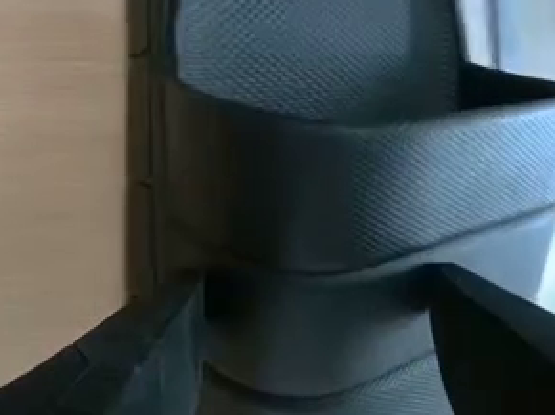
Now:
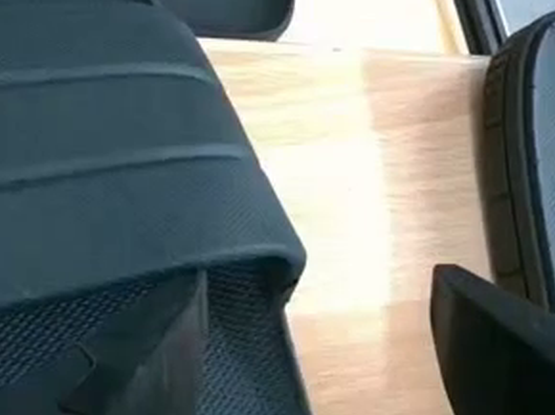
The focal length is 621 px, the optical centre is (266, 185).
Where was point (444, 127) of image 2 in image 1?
out of view
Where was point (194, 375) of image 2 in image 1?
on the gripper
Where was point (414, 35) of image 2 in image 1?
out of view
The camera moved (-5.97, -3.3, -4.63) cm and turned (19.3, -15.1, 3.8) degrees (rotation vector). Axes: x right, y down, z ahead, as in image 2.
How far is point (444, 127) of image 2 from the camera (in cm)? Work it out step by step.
Match in image 1: out of view, so can't triangulate
Depth by eye ≈ 21.4 cm
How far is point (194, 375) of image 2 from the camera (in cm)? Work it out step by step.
Match in image 1: it moves with the camera, so can't triangulate
Depth by eye ≈ 9.3 cm
